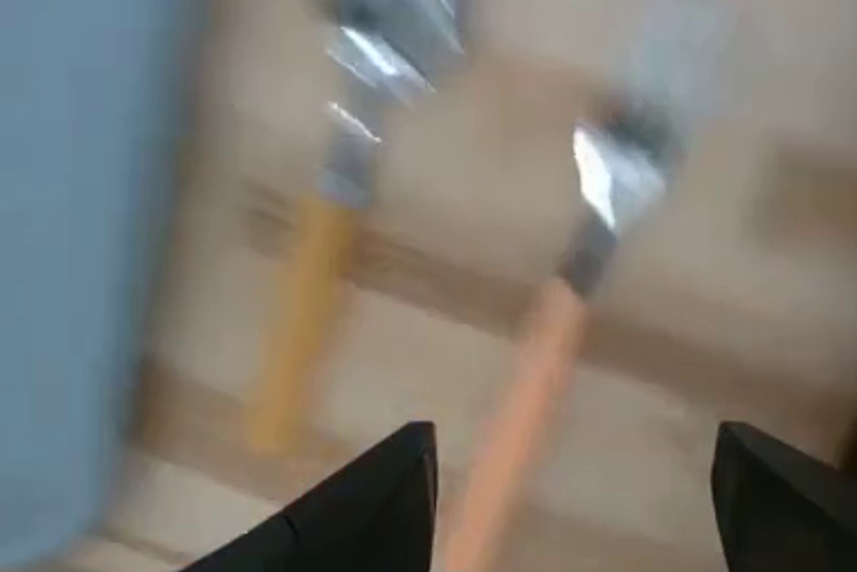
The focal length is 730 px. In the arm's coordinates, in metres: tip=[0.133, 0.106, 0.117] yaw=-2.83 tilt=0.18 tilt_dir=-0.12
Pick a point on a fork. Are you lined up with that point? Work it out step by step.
Fork: pixel (554, 327)
Spot straight below the gripper: (603, 273)
Offset right in the picture ≈ -0.016 m
Offset up in the picture ≈ -0.019 m
Picture right, in the arm's axes = (cos(yaw), sin(yaw)) = (cos(-2.83), sin(-2.83)) = (-0.952, -0.307)
Picture up, in the arm's axes = (-sin(yaw), cos(yaw)) = (0.307, -0.952)
Move = offset right × picture right + offset up × picture up = -0.016 × (-0.952, -0.307) + (-0.019) × (0.307, -0.952) = (0.009, 0.023) m
New position = tip + move = (0.133, 0.106) + (0.009, 0.023) = (0.142, 0.129) m
Length of the move = √(0.009² + 0.023²) = 0.025 m
Lined up (within 0.02 m)? 0.025 ≥ 0.02, so no
